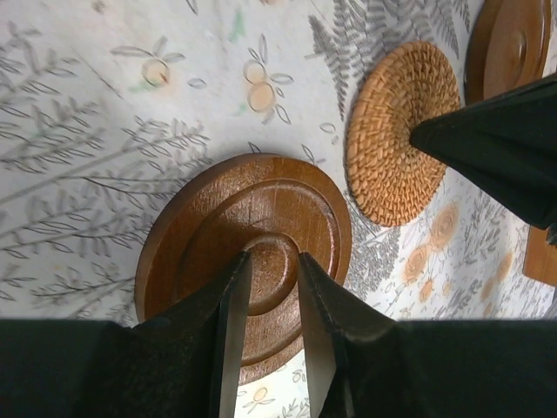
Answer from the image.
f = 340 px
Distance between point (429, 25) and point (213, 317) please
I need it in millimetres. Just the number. 199
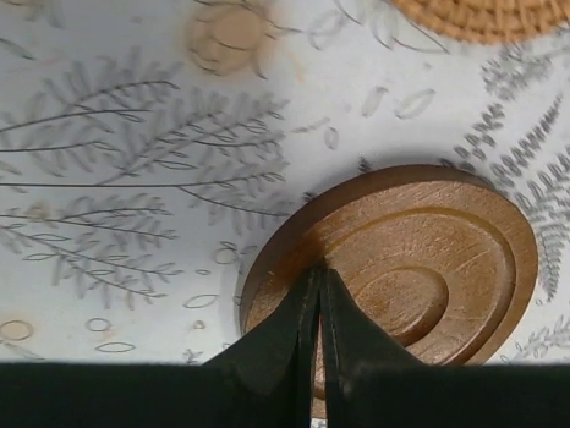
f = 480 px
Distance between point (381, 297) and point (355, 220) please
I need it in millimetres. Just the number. 37
